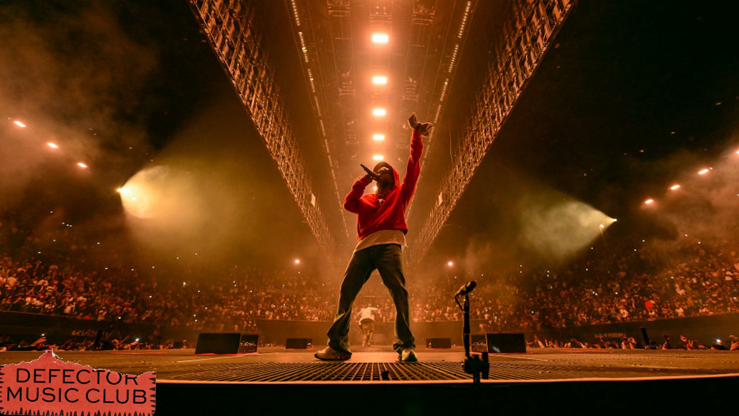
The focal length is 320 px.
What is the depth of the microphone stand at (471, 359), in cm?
129.0
